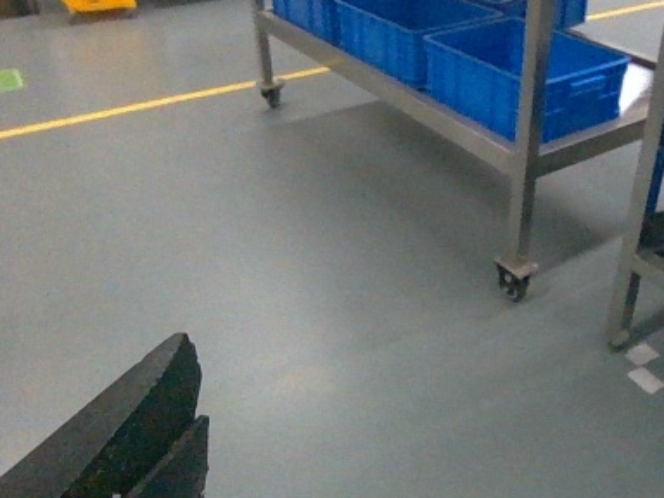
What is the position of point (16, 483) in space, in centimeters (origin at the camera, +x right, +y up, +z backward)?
(-3.2, -2.4, -7.9)

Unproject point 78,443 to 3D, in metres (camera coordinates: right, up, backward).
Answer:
(-0.027, -0.021, -0.082)

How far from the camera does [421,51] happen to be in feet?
6.000

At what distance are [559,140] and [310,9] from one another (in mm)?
1086

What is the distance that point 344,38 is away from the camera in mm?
2158

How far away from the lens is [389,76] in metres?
1.976

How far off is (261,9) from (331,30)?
484 millimetres

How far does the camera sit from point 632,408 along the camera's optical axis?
139.0 centimetres

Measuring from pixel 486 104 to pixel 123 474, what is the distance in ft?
5.339

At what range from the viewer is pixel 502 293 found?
68.47 inches

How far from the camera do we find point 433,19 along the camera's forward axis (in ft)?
7.294

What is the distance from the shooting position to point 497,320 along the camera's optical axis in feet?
5.419

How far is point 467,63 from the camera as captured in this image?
5.380 ft

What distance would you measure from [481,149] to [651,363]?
62.0 cm

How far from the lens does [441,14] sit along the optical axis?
2.188 metres

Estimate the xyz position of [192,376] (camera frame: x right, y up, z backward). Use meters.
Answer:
(-0.019, -0.018, -0.102)

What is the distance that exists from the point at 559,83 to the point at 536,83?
4.48 inches
